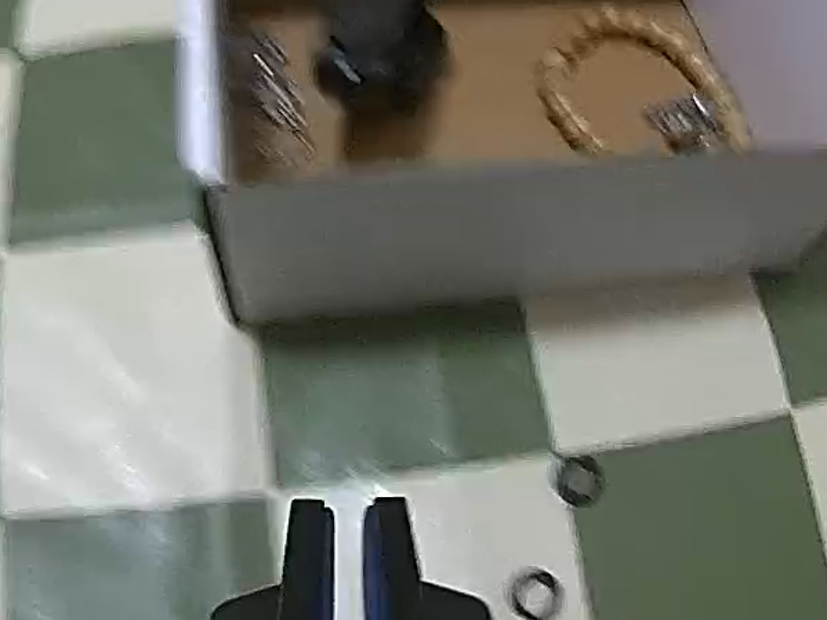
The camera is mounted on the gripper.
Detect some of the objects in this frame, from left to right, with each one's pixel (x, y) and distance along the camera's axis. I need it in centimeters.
- black ring: [579, 479]; 21.5 cm
- beaded bracelet: [602, 25]; 27.3 cm

